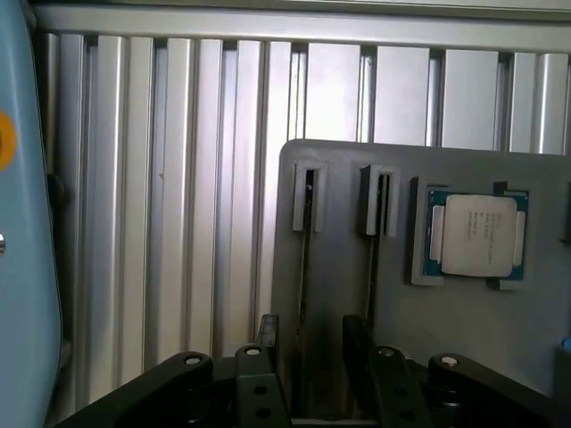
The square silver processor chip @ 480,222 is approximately 38mm in width.
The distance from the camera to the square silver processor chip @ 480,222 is 180mm.
